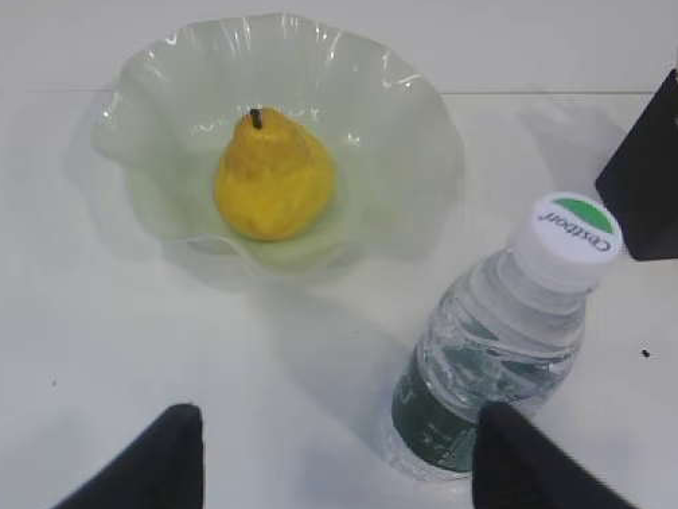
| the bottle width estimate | 2 inches. |
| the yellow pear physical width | 3 inches. |
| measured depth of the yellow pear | 14 inches. |
